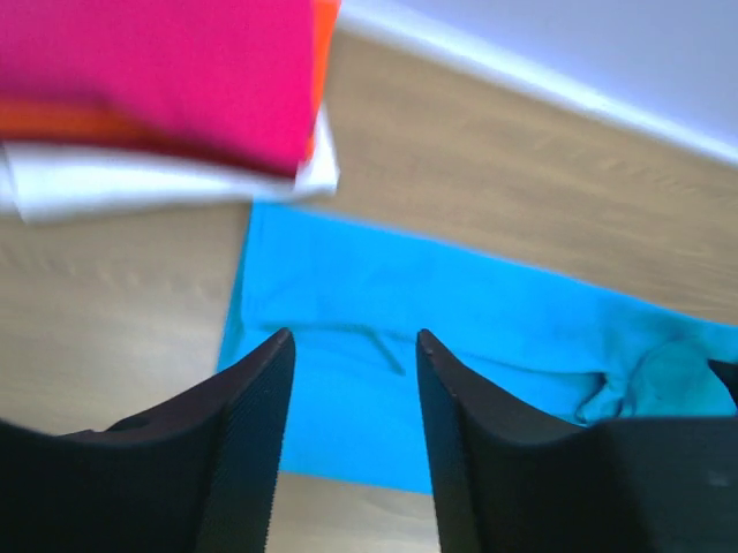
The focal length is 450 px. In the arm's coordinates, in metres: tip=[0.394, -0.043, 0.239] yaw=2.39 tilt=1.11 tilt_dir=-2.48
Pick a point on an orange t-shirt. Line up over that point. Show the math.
Orange t-shirt: pixel (69, 121)
Going straight down, the gripper lands at: (278, 364)
Offset right in the image ≈ -0.156 m
Offset up in the image ≈ 0.164 m
Image right, in the arm's axes = (cos(yaw), sin(yaw)) = (cos(2.39), sin(2.39)) = (-0.731, 0.683)
Image up, in the arm's axes = (-sin(yaw), cos(yaw)) = (-0.683, -0.731)
Move = offset right × image right + offset up × image up = -0.156 × (-0.731, 0.683) + 0.164 × (-0.683, -0.731) = (0.002, -0.226) m
Goal = tip + move = (0.394, -0.043) + (0.002, -0.226) = (0.396, -0.269) m
Length of the move = √(0.002² + (-0.226)²) = 0.226 m
Lined up already (within 0.02 m)? 0.226 ≥ 0.02, so no
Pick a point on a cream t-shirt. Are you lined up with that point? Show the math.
Cream t-shirt: pixel (138, 184)
Going straight down, the gripper lands at: (278, 364)
Offset right in the image ≈ -0.116 m
Offset up in the image ≈ 0.138 m
Image right, in the arm's axes = (cos(yaw), sin(yaw)) = (cos(2.39), sin(2.39)) = (-0.731, 0.683)
Image up, in the arm's axes = (-sin(yaw), cos(yaw)) = (-0.683, -0.731)
Move = offset right × image right + offset up × image up = -0.116 × (-0.731, 0.683) + 0.138 × (-0.683, -0.731) = (-0.009, -0.180) m
Goal = tip + move = (0.394, -0.043) + (-0.009, -0.180) = (0.385, -0.223) m
Length of the move = √((-0.009)² + (-0.180)²) = 0.180 m
Lined up (within 0.02 m)? 0.180 ≥ 0.02, so no
